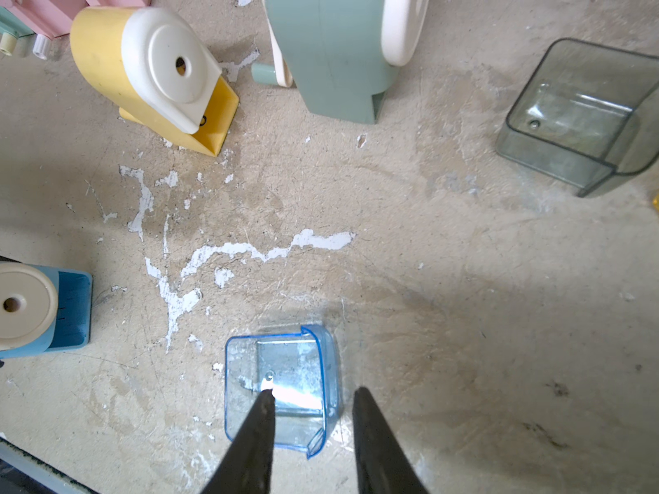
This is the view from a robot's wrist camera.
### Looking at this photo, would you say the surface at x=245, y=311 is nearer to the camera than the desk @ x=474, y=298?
no

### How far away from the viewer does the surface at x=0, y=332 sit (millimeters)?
Looks like 146 millimeters.

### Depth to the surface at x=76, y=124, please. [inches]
I'd estimate 10.2 inches.

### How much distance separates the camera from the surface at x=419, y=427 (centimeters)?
That's 15.0 centimeters.

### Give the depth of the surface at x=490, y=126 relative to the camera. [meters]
Roughly 0.169 meters.

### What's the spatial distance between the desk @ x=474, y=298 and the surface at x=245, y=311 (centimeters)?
Best guess: 13.8 centimeters.

